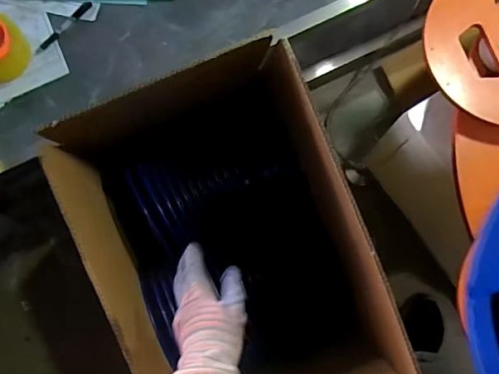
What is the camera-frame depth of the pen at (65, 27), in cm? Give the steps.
Opposite edges: (37, 53), (90, 1)
Real size parallel to the image plane: about 13.6 cm
Apparent size = sqrt((90 - 37)^2 + (53 - 1)^2) = 74 px
Focal length: about 460 px
Distance = focal length * real size / apparent size = 460 * 13.6 / 74 = 84.5 cm
